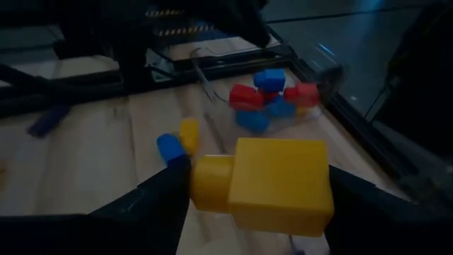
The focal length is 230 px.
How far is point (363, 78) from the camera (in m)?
2.20
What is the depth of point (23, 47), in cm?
61.2
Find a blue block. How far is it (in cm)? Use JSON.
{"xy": [252, 120], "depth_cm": 41.7}
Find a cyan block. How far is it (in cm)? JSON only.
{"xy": [280, 109], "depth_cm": 43.9}
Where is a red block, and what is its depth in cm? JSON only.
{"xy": [245, 100], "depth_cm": 40.8}
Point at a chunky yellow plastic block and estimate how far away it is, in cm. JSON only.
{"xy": [280, 201], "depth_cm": 7.9}
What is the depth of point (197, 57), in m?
0.57
